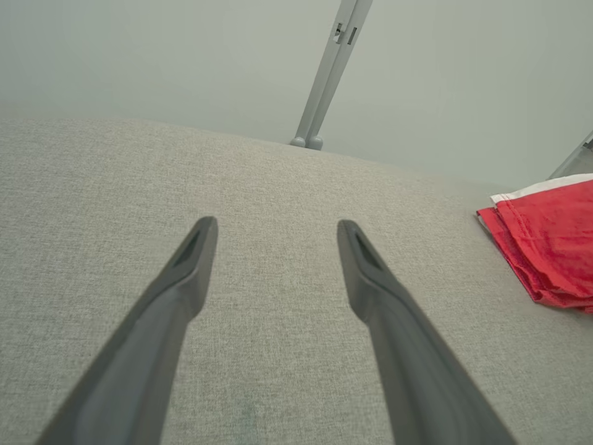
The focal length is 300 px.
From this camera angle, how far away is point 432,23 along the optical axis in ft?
2.110

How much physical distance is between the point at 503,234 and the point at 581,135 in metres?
0.948

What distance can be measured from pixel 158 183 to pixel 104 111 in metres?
0.465

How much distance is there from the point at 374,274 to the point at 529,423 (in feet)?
0.768

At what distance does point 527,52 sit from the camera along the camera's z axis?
29.24 inches

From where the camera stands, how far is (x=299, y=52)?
606 millimetres

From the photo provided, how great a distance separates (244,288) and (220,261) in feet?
0.091

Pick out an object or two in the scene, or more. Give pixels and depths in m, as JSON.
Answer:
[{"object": "grey metal leg", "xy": [327, 75], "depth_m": 0.654}, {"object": "garment", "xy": [577, 246], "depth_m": 0.326}]

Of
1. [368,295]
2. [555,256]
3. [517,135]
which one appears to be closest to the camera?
[368,295]

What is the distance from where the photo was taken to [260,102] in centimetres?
65.4

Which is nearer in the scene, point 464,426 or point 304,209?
point 464,426

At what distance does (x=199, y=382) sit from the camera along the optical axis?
0.162m

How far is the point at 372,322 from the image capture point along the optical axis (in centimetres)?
8.1

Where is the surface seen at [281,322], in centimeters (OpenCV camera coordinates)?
(-1.0, 6.7, 20.4)

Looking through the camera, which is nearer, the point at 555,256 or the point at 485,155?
the point at 555,256

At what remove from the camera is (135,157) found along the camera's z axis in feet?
0.912

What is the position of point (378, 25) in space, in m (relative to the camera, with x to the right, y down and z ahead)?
(0.171, -0.410, 0.620)

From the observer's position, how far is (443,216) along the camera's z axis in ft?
1.269
